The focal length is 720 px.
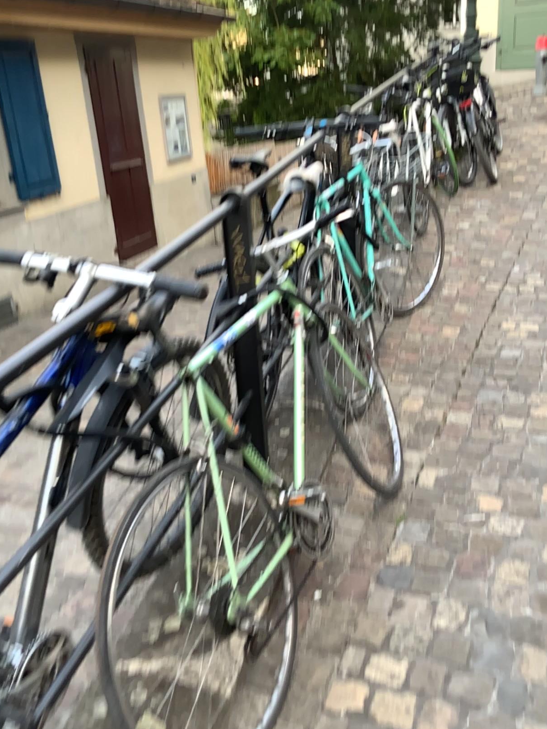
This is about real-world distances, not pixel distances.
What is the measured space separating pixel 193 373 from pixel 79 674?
799 millimetres

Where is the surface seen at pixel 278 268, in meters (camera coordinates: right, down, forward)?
(0.02, -0.31, 2.32)

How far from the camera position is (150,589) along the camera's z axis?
209cm

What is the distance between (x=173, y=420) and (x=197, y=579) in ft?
1.32

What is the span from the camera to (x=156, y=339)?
1.59 metres

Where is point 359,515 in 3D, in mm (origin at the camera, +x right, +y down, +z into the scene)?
(280, 488, 2338)

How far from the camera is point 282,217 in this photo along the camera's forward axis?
2.58 m

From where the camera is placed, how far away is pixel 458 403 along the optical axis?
2.88 metres

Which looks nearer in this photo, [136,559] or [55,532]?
[55,532]

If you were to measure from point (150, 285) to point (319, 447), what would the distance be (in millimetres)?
1243

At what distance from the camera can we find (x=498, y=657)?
176 centimetres

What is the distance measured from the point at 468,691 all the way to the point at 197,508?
0.81 m

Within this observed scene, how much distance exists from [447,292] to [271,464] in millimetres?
2048

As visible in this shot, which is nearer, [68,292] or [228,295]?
[68,292]

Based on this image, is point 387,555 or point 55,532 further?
point 387,555

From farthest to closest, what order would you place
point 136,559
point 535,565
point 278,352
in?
1. point 278,352
2. point 535,565
3. point 136,559

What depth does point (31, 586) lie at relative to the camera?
4.76ft

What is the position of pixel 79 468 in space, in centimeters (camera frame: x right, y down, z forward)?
(-42, 22, 156)

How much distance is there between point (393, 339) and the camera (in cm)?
346

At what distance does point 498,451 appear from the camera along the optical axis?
2.56 meters

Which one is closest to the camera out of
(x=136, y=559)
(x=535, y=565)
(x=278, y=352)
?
(x=136, y=559)

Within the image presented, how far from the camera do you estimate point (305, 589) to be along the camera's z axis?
2.02 metres

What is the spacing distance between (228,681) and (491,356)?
79.2 inches
